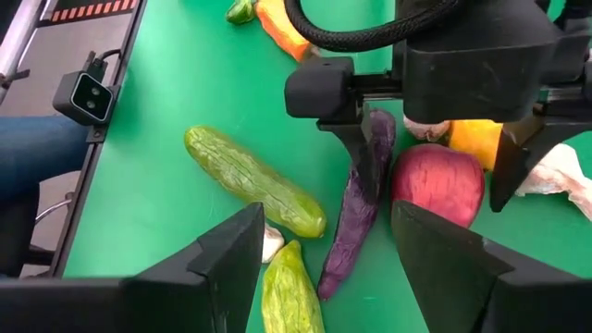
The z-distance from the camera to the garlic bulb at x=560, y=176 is 212 mm.
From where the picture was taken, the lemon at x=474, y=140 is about 230 mm away.
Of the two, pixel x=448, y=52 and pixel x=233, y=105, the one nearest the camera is pixel x=448, y=52.
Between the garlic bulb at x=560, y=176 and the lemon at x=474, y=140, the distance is 60 mm.
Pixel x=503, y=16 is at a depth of 110 mm.
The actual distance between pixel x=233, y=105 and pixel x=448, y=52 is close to 260 mm.
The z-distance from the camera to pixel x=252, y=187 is 252 mm.
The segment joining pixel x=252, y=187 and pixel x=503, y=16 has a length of 196 mm.
